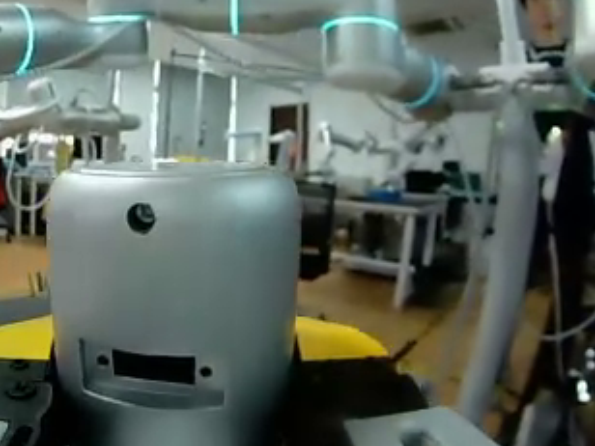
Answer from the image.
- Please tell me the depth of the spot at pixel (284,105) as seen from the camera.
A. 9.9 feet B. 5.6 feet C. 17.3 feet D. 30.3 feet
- C
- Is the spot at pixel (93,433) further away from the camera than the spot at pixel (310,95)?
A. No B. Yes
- A
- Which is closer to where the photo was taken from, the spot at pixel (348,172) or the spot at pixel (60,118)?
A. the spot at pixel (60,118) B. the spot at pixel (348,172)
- A
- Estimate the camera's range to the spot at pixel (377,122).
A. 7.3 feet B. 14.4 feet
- B
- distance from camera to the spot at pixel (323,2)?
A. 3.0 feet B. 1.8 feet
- B
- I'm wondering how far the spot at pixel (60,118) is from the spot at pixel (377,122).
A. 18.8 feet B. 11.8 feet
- B
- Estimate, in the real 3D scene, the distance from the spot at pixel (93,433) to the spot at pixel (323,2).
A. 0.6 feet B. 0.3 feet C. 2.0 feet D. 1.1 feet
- C
